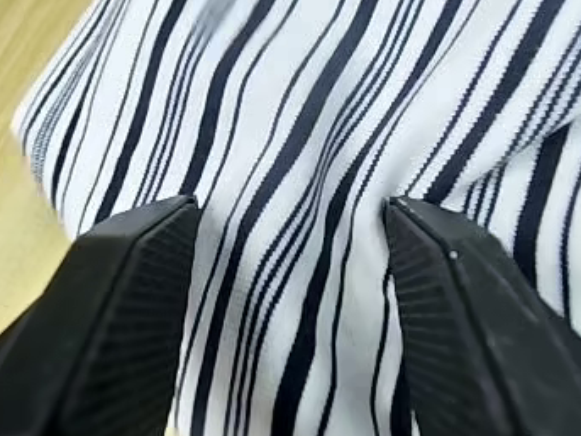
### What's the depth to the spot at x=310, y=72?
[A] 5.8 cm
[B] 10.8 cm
B

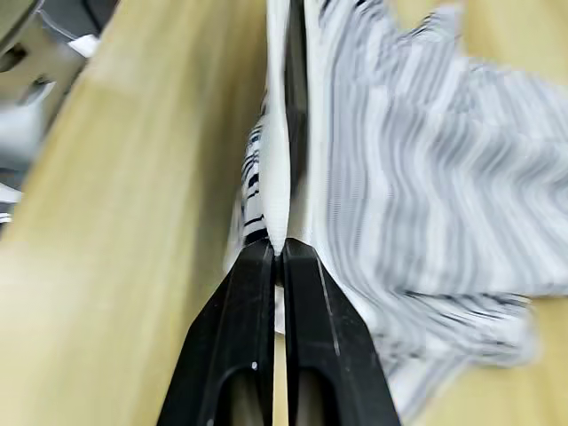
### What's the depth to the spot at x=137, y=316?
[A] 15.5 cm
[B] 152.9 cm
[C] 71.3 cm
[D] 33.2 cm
A

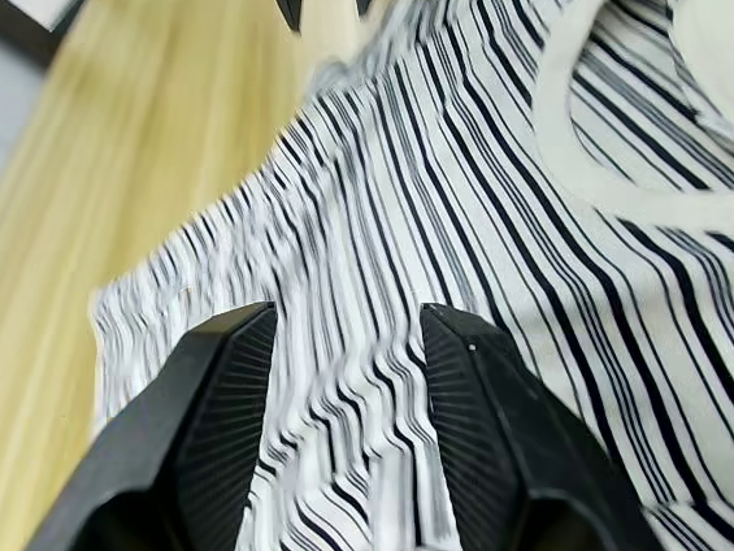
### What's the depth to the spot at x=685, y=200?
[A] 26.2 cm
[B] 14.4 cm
B

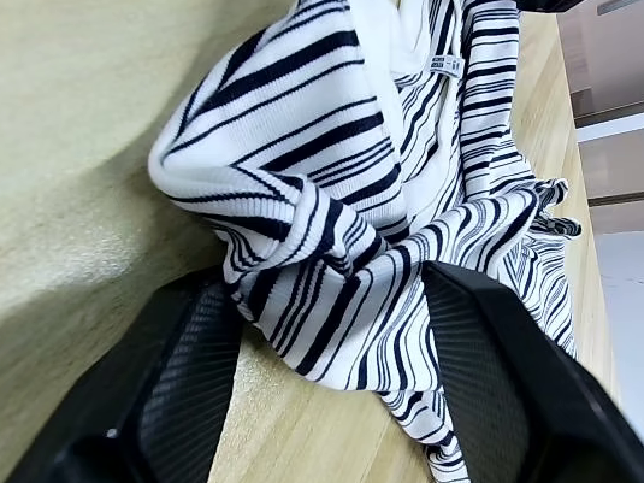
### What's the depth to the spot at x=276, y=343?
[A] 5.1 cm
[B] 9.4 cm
B

